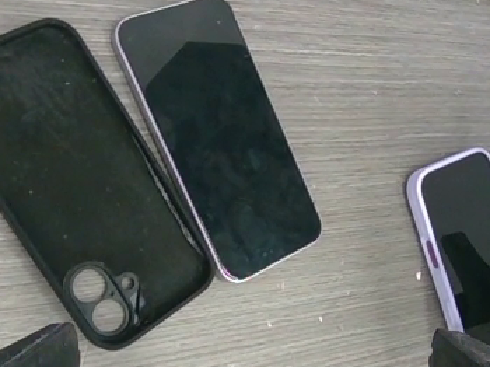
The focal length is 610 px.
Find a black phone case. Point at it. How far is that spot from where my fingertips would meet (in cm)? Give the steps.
Where the fingertips would meet: at (250, 341), depth ≈ 14.9 cm
Black phone case: at (112, 215), depth ≈ 30.0 cm
Forward = object depth − fingertip depth = 30.0 − 14.9 = 15.1 cm
Right of the fingertips ≈ -7.1 cm
Down from the fingertips ≈ -4.4 cm
Distance = √(forward² + right² + down²) = √(15.1² + (-7.1)² + (-4.4)²) = 17.3 cm
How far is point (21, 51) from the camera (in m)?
0.28
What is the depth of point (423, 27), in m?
0.40
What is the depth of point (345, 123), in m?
0.37
